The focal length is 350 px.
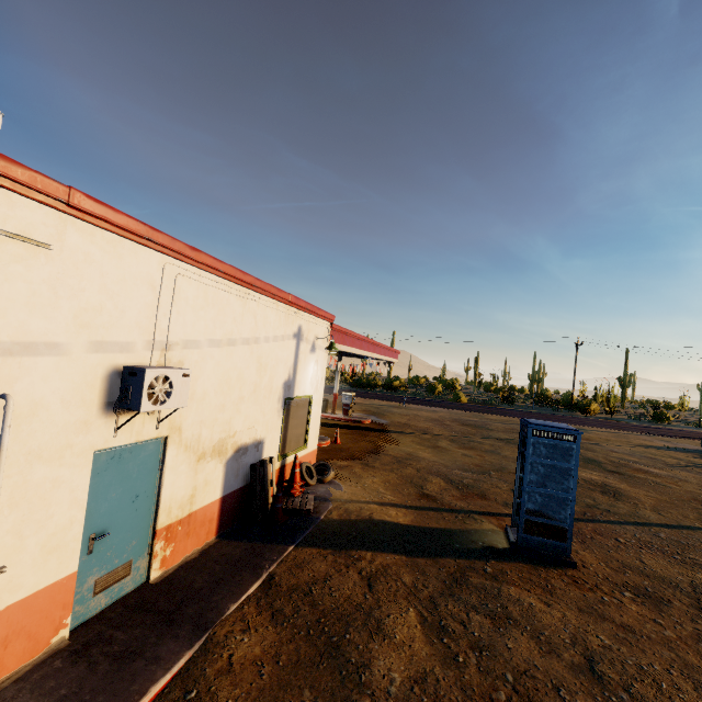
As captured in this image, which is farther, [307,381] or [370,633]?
[307,381]

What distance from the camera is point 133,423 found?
4691mm

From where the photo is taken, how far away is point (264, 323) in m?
7.55

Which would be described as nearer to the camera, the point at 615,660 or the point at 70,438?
the point at 70,438

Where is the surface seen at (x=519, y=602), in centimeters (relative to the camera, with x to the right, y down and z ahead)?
(273, 408, 568)

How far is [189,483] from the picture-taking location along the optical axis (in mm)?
5816

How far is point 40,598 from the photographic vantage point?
12.5 ft

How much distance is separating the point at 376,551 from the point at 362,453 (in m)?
7.49

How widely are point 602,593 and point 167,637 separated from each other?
7018 millimetres

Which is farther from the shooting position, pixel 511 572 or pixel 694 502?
pixel 694 502

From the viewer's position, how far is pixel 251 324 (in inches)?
279

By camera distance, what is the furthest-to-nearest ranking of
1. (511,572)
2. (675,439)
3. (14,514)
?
(675,439) → (511,572) → (14,514)

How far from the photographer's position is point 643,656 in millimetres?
4820

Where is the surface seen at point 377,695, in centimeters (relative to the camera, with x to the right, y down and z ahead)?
(29, 378, 384)

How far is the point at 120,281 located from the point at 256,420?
4114 mm

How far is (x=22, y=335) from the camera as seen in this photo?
3.42 meters

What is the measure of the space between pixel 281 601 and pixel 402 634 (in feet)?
5.81

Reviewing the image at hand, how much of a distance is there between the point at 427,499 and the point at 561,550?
138 inches

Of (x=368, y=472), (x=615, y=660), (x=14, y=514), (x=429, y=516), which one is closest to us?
(x=14, y=514)

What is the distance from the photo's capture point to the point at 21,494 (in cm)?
354

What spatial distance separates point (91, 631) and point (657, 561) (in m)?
10.4

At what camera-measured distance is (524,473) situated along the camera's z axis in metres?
7.39

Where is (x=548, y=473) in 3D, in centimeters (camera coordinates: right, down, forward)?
(410, 253, 727)
